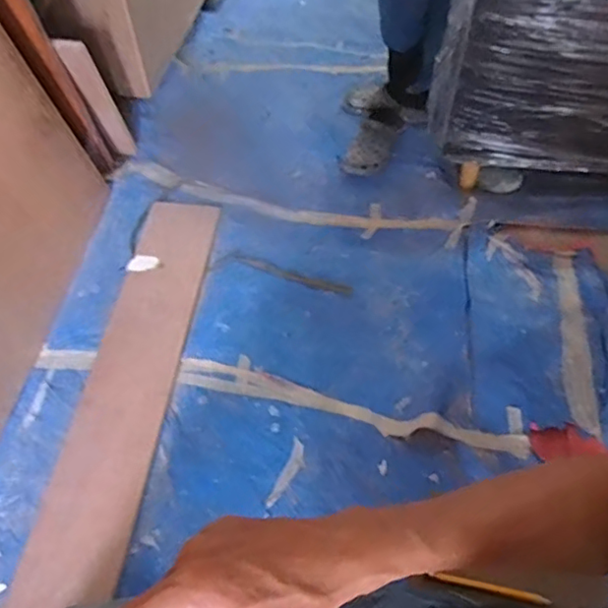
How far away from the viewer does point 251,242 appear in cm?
146.0

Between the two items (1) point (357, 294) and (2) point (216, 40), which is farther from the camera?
(2) point (216, 40)

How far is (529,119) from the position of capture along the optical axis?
128.6cm

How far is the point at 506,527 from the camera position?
354 mm

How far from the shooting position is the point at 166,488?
44.04 inches

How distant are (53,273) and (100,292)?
112 mm

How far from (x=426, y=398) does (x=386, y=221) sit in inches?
20.10

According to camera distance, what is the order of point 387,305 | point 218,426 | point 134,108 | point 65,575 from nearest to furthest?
point 65,575, point 218,426, point 387,305, point 134,108

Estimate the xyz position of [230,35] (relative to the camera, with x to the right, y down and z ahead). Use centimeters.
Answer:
(-25.2, -92.2, 202.7)

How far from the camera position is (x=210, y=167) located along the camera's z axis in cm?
173.0

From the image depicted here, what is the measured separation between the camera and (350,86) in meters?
1.783

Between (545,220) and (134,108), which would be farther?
(134,108)

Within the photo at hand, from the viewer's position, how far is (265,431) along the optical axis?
3.896ft

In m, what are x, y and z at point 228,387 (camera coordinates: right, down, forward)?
(-0.158, 0.175, 1.238)

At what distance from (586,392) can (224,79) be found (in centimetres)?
143.4

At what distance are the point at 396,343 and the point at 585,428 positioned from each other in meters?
0.399

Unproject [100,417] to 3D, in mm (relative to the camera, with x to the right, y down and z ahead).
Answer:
(-414, 232, 1201)

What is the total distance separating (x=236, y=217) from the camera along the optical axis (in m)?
1.526

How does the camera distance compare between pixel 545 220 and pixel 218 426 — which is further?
pixel 545 220

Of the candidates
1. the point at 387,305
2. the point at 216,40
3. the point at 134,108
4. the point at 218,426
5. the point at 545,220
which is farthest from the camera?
the point at 216,40

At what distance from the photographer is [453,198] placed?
1507mm

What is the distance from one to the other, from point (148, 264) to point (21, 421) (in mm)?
448

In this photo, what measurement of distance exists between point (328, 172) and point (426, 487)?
0.886 meters
